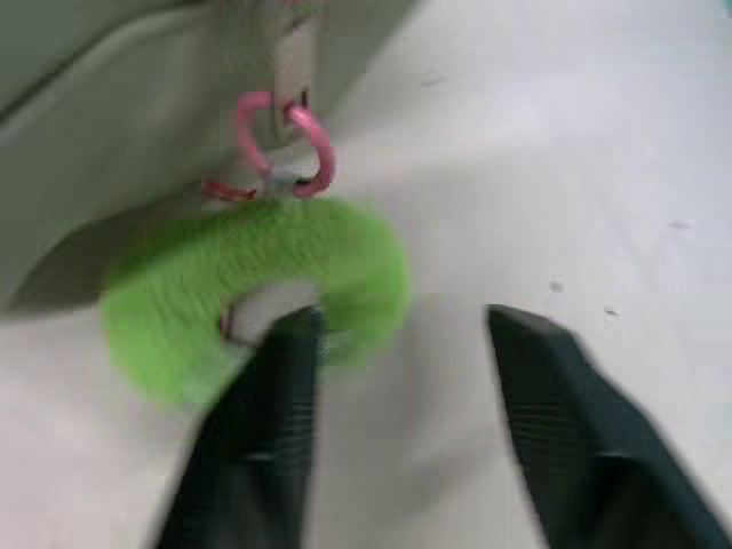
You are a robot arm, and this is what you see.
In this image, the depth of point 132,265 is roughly 4.2 in.
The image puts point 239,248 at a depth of 4.4 in.
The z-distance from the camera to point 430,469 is 4.4 in.
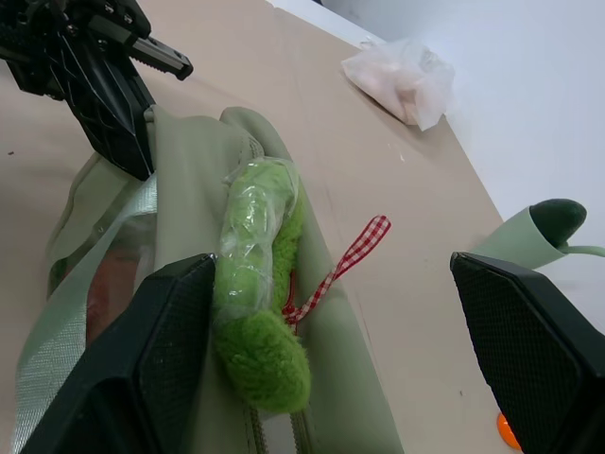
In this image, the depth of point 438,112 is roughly 25.9 in.
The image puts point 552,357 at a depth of 2.5 in.
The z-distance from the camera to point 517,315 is 2.8 in.
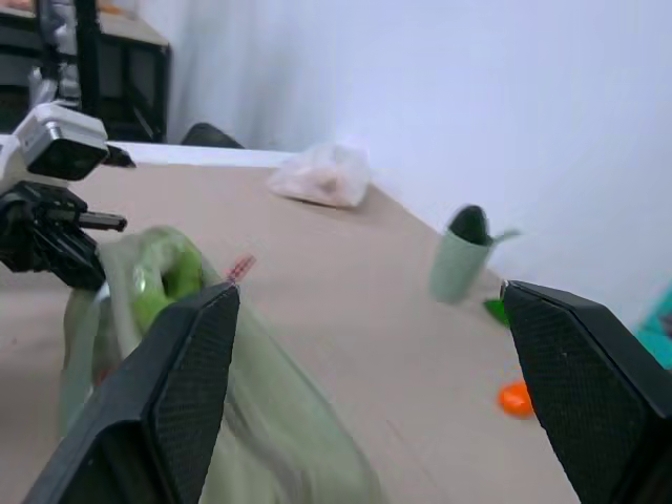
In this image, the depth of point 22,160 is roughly 11.0 in.
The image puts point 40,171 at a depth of 11.2 in.
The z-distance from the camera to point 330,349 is 17.8 in.
